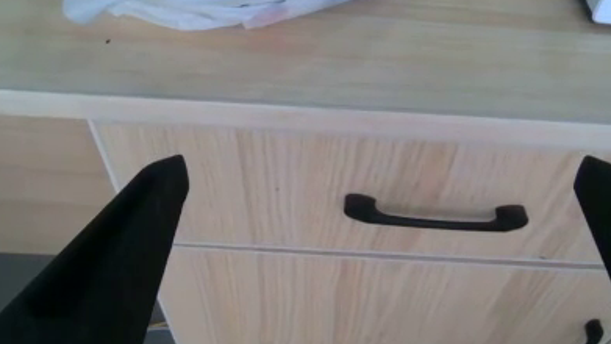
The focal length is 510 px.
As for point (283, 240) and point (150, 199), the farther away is point (283, 240).
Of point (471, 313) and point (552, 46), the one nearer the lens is point (552, 46).
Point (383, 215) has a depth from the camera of 35.2 cm.
